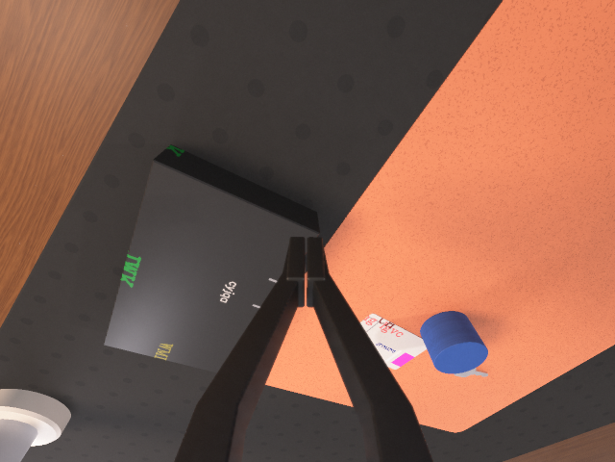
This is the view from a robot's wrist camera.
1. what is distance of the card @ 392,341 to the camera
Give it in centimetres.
about 29.1 centimetres
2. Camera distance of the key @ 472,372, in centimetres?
about 32.5 centimetres
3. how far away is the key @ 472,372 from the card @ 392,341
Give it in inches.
about 4.5 inches
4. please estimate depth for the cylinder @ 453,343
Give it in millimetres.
about 245 millimetres
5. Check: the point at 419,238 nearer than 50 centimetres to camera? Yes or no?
yes
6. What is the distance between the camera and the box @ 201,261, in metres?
about 0.192 metres
